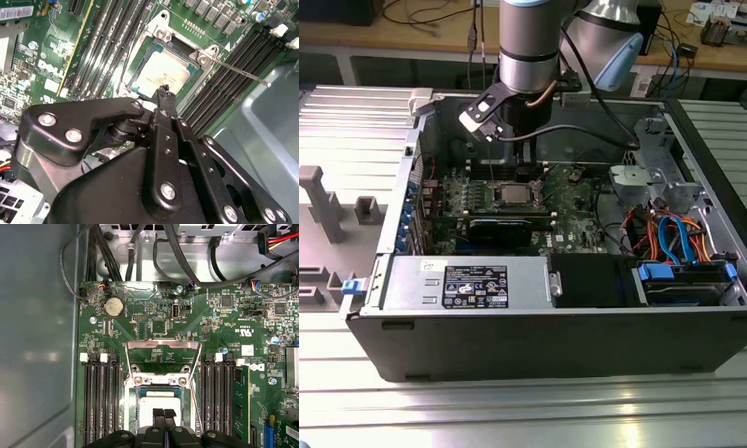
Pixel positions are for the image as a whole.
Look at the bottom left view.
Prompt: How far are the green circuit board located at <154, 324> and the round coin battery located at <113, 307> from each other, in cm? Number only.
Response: 5

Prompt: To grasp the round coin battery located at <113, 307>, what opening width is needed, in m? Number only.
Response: 0.02

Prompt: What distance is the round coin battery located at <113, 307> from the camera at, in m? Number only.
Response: 0.20

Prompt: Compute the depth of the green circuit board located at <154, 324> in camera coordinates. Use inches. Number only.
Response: 8

